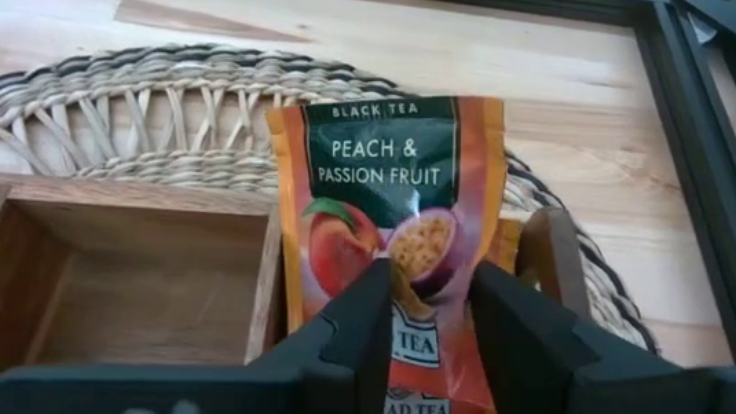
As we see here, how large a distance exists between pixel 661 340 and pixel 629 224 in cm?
5.2

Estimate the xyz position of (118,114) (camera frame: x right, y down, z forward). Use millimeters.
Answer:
(-113, -42, 207)

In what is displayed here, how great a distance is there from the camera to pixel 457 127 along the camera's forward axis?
107 millimetres

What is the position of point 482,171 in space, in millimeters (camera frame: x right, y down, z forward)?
(27, -9, 105)

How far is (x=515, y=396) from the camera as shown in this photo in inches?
3.04

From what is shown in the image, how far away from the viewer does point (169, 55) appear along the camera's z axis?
0.731ft

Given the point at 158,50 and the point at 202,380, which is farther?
the point at 158,50

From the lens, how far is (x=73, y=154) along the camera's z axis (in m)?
0.195

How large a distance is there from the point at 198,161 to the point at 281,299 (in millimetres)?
97

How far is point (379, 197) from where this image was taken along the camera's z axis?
0.356ft

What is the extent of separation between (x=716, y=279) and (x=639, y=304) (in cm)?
3.9

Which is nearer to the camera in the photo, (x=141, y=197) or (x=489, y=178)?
(x=489, y=178)

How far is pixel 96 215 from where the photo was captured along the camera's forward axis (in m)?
0.136

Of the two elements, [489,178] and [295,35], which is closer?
[489,178]

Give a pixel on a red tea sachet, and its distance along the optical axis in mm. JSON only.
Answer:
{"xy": [388, 183], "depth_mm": 108}

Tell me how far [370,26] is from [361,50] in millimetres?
19

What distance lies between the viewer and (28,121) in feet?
0.661

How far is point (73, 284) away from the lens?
158 mm
